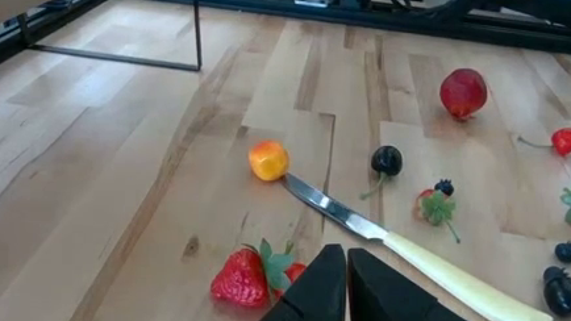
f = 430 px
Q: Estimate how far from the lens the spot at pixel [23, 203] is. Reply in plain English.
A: Its depth is about 30.2 cm.
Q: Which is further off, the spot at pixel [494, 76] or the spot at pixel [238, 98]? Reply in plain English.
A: The spot at pixel [494, 76], by depth.
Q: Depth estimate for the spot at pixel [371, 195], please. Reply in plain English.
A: Around 33.2 cm.
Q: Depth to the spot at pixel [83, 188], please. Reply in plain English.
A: Its depth is about 31.7 cm.
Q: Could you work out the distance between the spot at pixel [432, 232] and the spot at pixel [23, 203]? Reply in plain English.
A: Around 28.9 cm.
